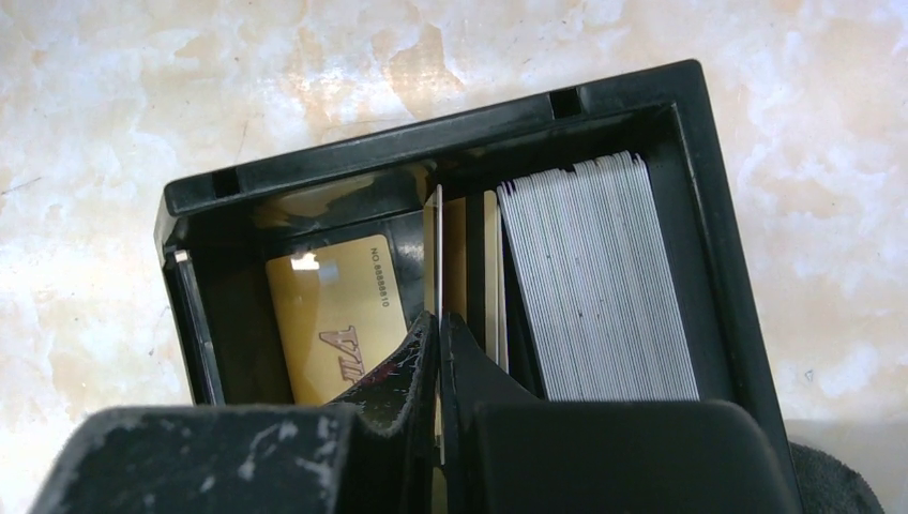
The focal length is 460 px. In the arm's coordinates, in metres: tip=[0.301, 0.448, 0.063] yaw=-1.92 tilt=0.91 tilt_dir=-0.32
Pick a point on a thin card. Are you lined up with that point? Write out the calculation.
Thin card: at (437, 241)
Where the gripper would land if it went straight down: (447, 313)
Gap right in the picture ≈ -0.002 m
Gap up in the picture ≈ 0.027 m
Picture right, in the arm's axes = (cos(yaw), sin(yaw)) = (cos(-1.92), sin(-1.92)) = (-0.342, -0.940)
Picture up, in the arm's axes = (-sin(yaw), cos(yaw)) = (0.940, -0.342)
Move = gap right × picture right + gap up × picture up = -0.002 × (-0.342, -0.940) + 0.027 × (0.940, -0.342) = (0.026, -0.007) m
Goal = tip + move = (0.301, 0.448) + (0.026, -0.007) = (0.327, 0.441) m
Distance to move = √(0.026² + (-0.007)²) = 0.027 m
Lined up (within 0.02 m)? 0.027 ≥ 0.02, so no
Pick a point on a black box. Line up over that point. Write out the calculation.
Black box: at (429, 134)
Where the gripper would land if it went straight down: (447, 313)
Gap right in the picture ≈ -0.003 m
Gap up in the picture ≈ 0.051 m
Picture right, in the arm's axes = (cos(yaw), sin(yaw)) = (cos(-1.92), sin(-1.92)) = (-0.342, -0.940)
Picture up, in the arm's axes = (-sin(yaw), cos(yaw)) = (0.940, -0.342)
Move = gap right × picture right + gap up × picture up = -0.003 × (-0.342, -0.940) + 0.051 × (0.940, -0.342) = (0.049, -0.015) m
Goal = tip + move = (0.301, 0.448) + (0.049, -0.015) = (0.350, 0.433) m
Distance to move = √(0.049² + (-0.015)²) = 0.051 m
Lined up to begin with (within 0.02 m)? 0.051 ≥ 0.02, so no
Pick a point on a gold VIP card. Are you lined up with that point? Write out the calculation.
Gold VIP card: at (337, 316)
Where the gripper would land if it went straight down: (447, 313)
Gap right in the picture ≈ -0.047 m
Gap up in the picture ≈ -0.002 m
Picture right, in the arm's axes = (cos(yaw), sin(yaw)) = (cos(-1.92), sin(-1.92)) = (-0.342, -0.940)
Picture up, in the arm's axes = (-sin(yaw), cos(yaw)) = (0.940, -0.342)
Move = gap right × picture right + gap up × picture up = -0.047 × (-0.342, -0.940) + (-0.002) × (0.940, -0.342) = (0.014, 0.045) m
Goal = tip + move = (0.301, 0.448) + (0.014, 0.045) = (0.315, 0.493) m
Distance to move = √(0.014² + 0.045²) = 0.047 m
Lined up (within 0.02 m)? 0.047 ≥ 0.02, so no
